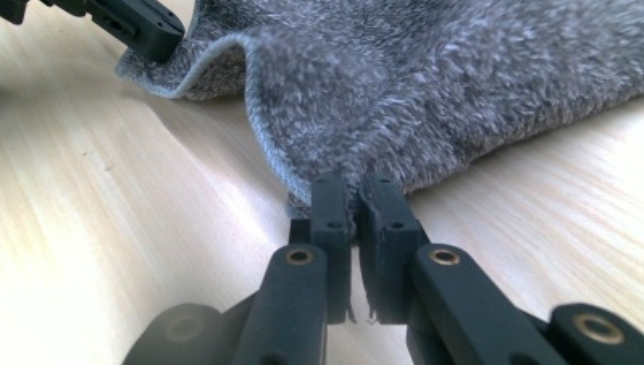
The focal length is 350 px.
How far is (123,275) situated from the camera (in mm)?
158

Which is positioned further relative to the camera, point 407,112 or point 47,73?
point 47,73

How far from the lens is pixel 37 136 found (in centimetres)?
20.5

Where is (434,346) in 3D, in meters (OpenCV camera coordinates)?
(0.021, 0.031, 0.066)

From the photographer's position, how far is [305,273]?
2.57 inches

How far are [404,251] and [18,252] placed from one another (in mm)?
190

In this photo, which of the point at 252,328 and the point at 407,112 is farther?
the point at 407,112

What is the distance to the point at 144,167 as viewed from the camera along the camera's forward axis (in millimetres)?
187

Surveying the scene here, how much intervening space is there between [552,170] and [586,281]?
0.052 meters

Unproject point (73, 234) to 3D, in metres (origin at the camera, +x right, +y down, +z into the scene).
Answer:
(-0.122, 0.026, 0.170)

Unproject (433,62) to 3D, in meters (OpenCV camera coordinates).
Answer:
(0.049, -0.053, 0.154)

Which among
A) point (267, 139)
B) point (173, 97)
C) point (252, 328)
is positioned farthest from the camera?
point (173, 97)

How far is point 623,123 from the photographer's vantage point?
0.577 feet

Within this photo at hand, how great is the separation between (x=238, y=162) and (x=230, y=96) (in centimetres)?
4.7

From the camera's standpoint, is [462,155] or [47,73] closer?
[462,155]

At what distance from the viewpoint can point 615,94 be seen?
170 millimetres

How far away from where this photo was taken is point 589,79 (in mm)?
159

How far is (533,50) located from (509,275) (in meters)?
0.099

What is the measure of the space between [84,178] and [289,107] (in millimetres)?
124

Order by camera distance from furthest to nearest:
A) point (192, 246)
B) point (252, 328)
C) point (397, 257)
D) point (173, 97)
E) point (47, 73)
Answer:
point (47, 73) → point (173, 97) → point (192, 246) → point (397, 257) → point (252, 328)

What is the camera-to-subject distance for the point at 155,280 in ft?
0.511

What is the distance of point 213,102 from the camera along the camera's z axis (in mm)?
205
